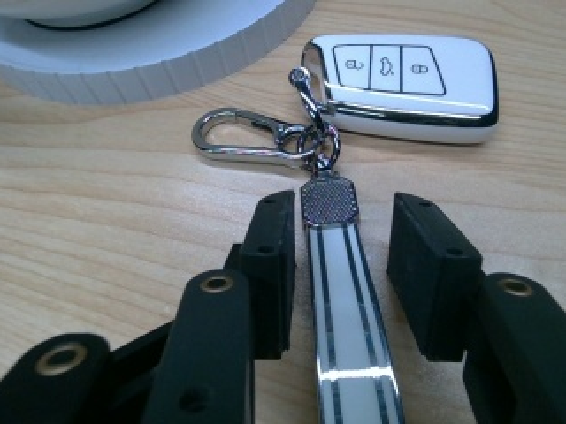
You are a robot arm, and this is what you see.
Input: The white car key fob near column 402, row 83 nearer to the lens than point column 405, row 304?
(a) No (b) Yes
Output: (a) No
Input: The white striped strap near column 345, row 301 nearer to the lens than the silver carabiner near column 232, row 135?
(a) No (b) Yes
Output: (b) Yes
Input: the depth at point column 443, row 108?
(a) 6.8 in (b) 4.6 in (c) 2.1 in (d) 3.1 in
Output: (b) 4.6 in
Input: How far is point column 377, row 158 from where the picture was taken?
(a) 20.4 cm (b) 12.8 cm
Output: (b) 12.8 cm
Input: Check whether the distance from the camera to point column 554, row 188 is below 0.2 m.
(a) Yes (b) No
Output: (a) Yes
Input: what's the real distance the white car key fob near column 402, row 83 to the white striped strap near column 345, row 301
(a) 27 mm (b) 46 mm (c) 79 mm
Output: (c) 79 mm
